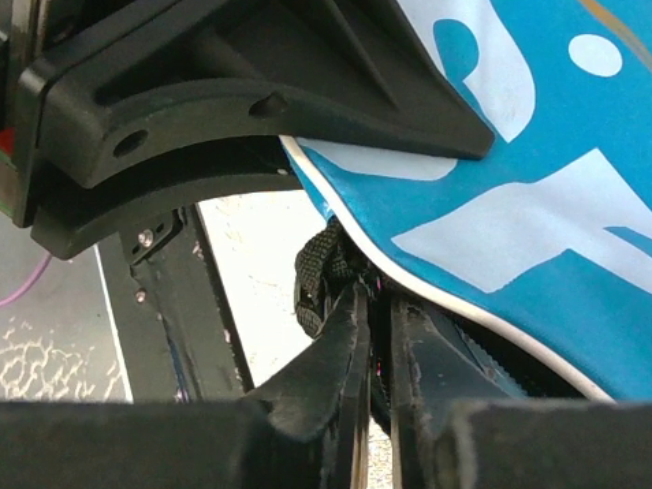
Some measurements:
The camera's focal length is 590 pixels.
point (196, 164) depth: 16 cm
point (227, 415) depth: 4 cm
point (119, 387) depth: 53 cm
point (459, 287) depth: 13 cm
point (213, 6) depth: 13 cm
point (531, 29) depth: 20 cm
